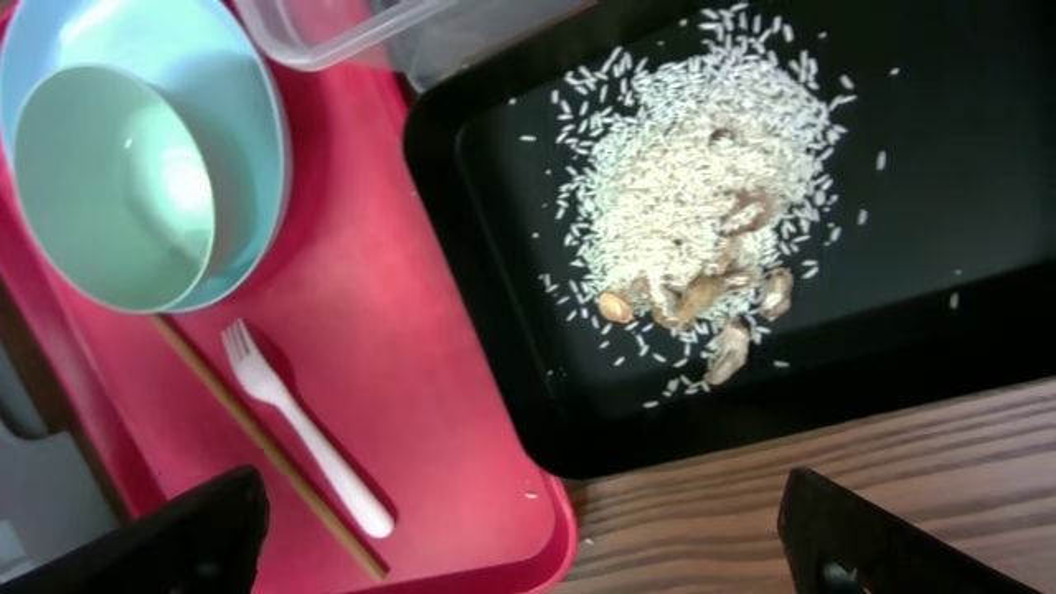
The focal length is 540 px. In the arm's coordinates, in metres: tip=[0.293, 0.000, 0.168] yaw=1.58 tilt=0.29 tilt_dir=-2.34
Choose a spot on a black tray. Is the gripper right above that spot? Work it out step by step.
Black tray: pixel (885, 352)
Where the gripper would land: (599, 290)
Gap right in the picture ≈ 0.129 m
Gap up in the picture ≈ -0.021 m
Picture right, in the arm's axes = (cos(yaw), sin(yaw)) = (cos(1.58), sin(1.58)) = (-0.009, 1.000)
Picture up, in the arm's axes = (-sin(yaw), cos(yaw)) = (-1.000, -0.009)
Move = gap right * picture right + gap up * picture up = 0.129 * (-0.009, 1.000) + (-0.021) * (-1.000, -0.009) = (0.020, 0.129) m
New position = tip + move = (0.293, 0.000) + (0.020, 0.129) = (0.313, 0.129) m
Length of the move = sqrt(0.020^2 + 0.129^2) = 0.131 m
Lined up (within 0.02 m)? 0.131 >= 0.02, so no
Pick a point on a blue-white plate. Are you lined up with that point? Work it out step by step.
Blue-white plate: pixel (174, 42)
Where the gripper would land: (599, 290)
Gap right in the picture ≈ -0.229 m
Gap up in the picture ≈ 0.123 m
Picture right, in the arm's axes = (cos(yaw), sin(yaw)) = (cos(1.58), sin(1.58)) = (-0.009, 1.000)
Picture up, in the arm's axes = (-sin(yaw), cos(yaw)) = (-1.000, -0.009)
Move = gap right * picture right + gap up * picture up = -0.229 * (-0.009, 1.000) + 0.123 * (-1.000, -0.009) = (-0.121, -0.230) m
New position = tip + move = (0.293, 0.000) + (-0.121, -0.230) = (0.172, -0.230) m
Length of the move = sqrt((-0.121)^2 + (-0.230)^2) = 0.260 m
Lined up (within 0.02 m)? 0.260 >= 0.02, so no
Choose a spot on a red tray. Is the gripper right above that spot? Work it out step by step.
Red tray: pixel (350, 304)
Where the gripper would land: (599, 290)
Gap right in the picture ≈ -0.137 m
Gap up in the picture ≈ -0.017 m
Picture right, in the arm's axes = (cos(yaw), sin(yaw)) = (cos(1.58), sin(1.58)) = (-0.009, 1.000)
Picture up, in the arm's axes = (-sin(yaw), cos(yaw)) = (-1.000, -0.009)
Move = gap right * picture right + gap up * picture up = -0.137 * (-0.009, 1.000) + (-0.017) * (-1.000, -0.009) = (0.018, -0.137) m
New position = tip + move = (0.293, 0.000) + (0.018, -0.137) = (0.311, -0.137) m
Length of the move = sqrt(0.018^2 + (-0.137)^2) = 0.138 m
Lined up (within 0.02 m)? 0.138 >= 0.02, so no
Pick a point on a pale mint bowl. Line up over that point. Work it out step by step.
Pale mint bowl: pixel (111, 174)
Where the gripper would land: (599, 290)
Gap right in the picture ≈ -0.276 m
Gap up in the picture ≈ 0.054 m
Picture right, in the arm's axes = (cos(yaw), sin(yaw)) = (cos(1.58), sin(1.58)) = (-0.009, 1.000)
Picture up, in the arm's axes = (-sin(yaw), cos(yaw)) = (-1.000, -0.009)
Move = gap right * picture right + gap up * picture up = -0.276 * (-0.009, 1.000) + 0.054 * (-1.000, -0.009) = (-0.052, -0.276) m
New position = tip + move = (0.293, 0.000) + (-0.052, -0.276) = (0.241, -0.276) m
Length of the move = sqrt((-0.052)^2 + (-0.276)^2) = 0.281 m
Lined up before the move (within 0.02 m)? 0.281 >= 0.02, so no
